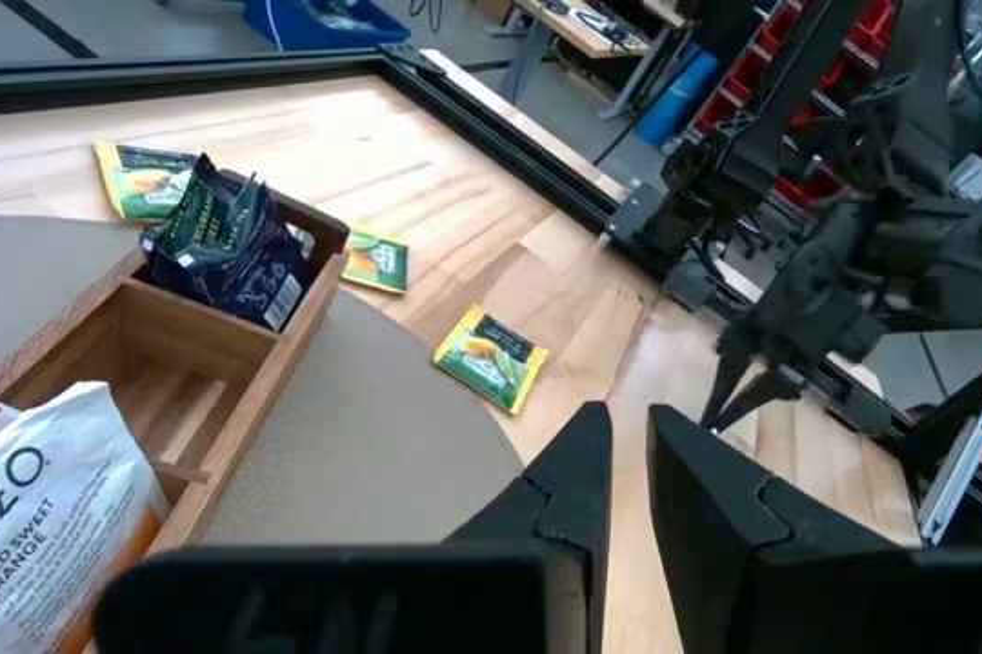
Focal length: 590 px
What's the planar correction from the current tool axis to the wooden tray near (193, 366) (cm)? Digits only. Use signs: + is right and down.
(-18.9, 5.2)
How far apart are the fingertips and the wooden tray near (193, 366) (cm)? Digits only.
24.9
